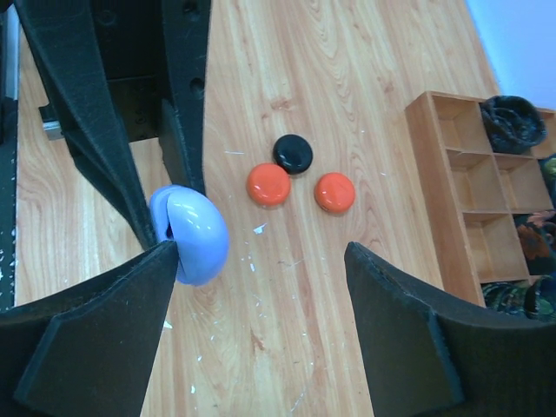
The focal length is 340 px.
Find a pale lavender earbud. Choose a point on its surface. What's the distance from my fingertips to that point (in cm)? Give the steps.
Where the fingertips would meet: at (260, 250), depth: about 14.9 cm
Pale lavender earbud: at (186, 217), depth: about 14.6 cm
Ahead = object depth - fingertip depth = 14.6 - 14.9 = -0.3 cm
Right of the fingertips: about -3.2 cm
Down from the fingertips: about -1.5 cm
Distance = sqrt(ahead^2 + right^2 + down^2) = sqrt((-0.3)^2 + (-3.2)^2 + (-1.5)^2) = 3.5 cm
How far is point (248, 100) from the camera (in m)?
0.419
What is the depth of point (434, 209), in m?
0.440
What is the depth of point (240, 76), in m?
0.426
